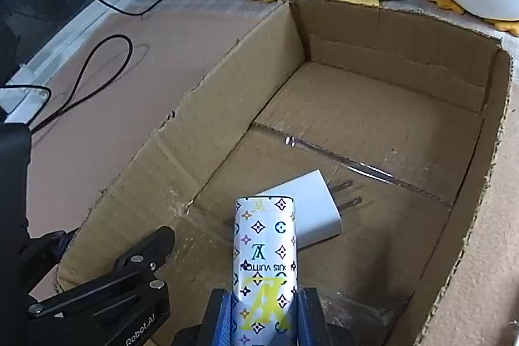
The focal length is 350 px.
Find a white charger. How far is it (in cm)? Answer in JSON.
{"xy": [313, 212], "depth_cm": 18.8}
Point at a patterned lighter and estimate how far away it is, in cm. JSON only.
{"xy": [266, 279], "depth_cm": 11.5}
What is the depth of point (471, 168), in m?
0.19
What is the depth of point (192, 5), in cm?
40.2
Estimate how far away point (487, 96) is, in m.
0.19
